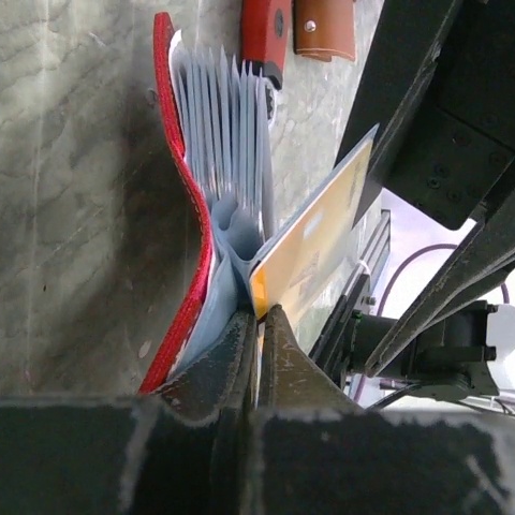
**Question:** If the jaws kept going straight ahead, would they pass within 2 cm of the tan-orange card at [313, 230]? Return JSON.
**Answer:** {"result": false}

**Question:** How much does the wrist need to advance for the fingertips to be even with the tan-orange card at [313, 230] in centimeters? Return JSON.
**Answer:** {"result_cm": 1.3}

